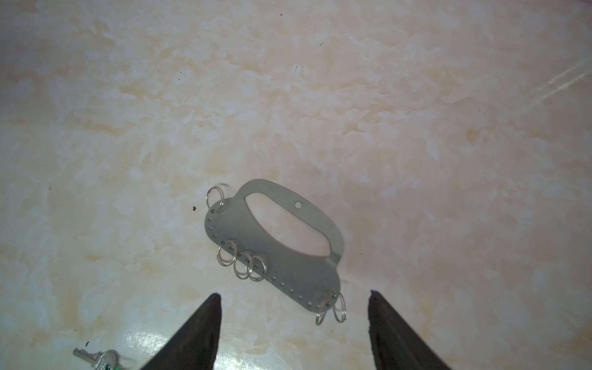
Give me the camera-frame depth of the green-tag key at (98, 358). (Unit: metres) 0.185 m
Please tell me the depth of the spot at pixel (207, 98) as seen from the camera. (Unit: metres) 0.248 m
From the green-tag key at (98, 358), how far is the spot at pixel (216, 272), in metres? 0.120 m
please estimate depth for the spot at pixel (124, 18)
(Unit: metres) 0.275 m
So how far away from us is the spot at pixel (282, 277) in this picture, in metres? 0.202 m
